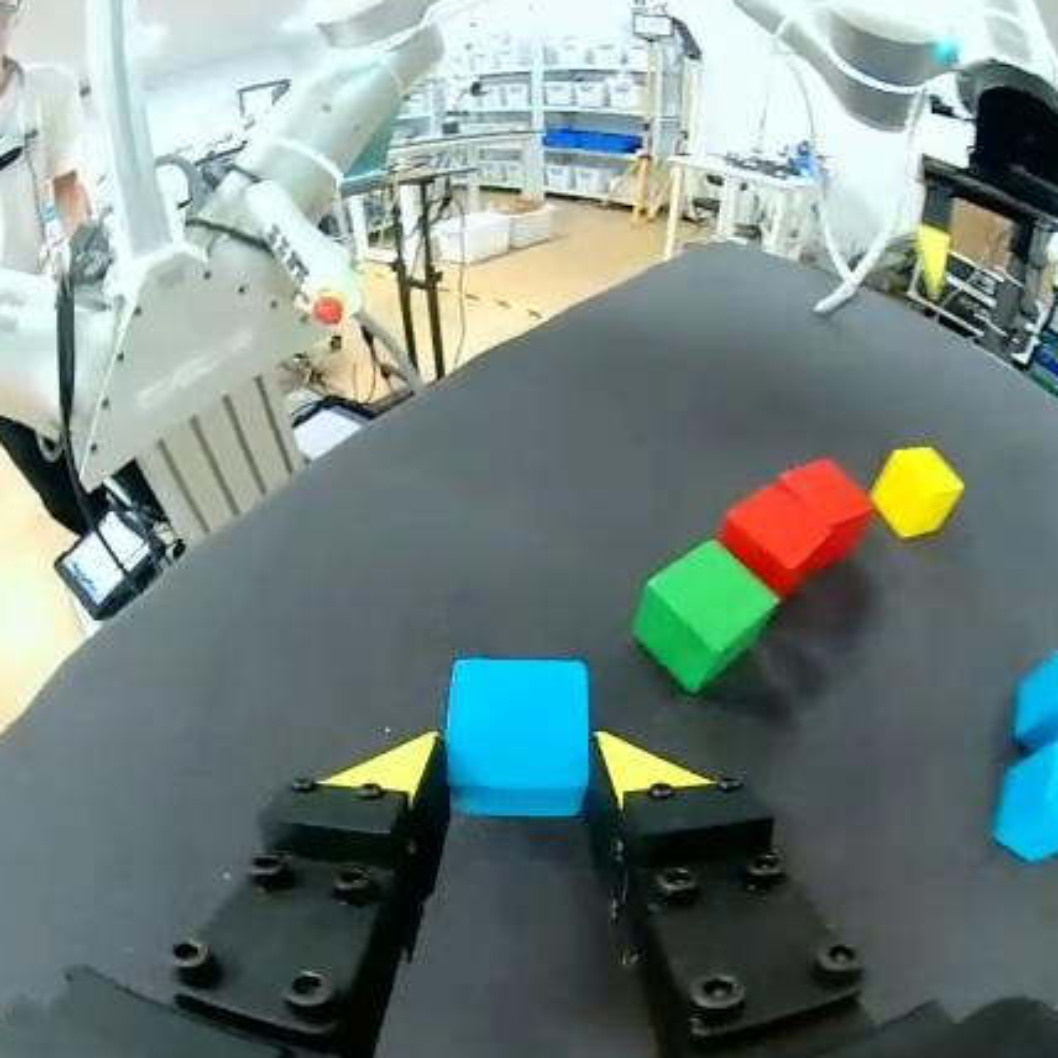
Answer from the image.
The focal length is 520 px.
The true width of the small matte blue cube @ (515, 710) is 0.030 m.
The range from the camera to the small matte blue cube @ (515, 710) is 0.110 m.
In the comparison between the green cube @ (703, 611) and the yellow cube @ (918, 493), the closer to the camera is the green cube.
